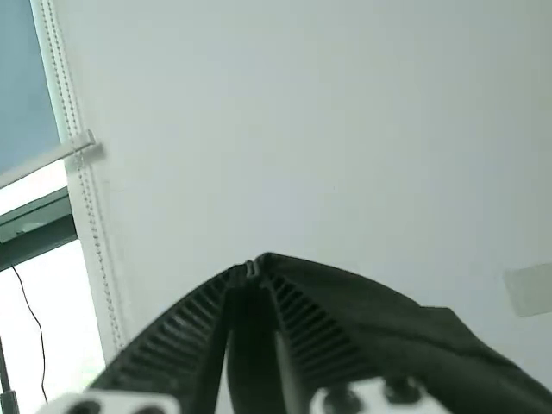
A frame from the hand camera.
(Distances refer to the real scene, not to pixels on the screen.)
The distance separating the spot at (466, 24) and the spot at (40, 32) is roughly 80.7cm.
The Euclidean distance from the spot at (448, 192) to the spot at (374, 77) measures 19.9cm.
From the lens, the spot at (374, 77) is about 57.5cm away.
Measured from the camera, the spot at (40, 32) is 81.1cm away.
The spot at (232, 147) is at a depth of 63.2cm.
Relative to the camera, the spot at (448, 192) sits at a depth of 52.7cm.
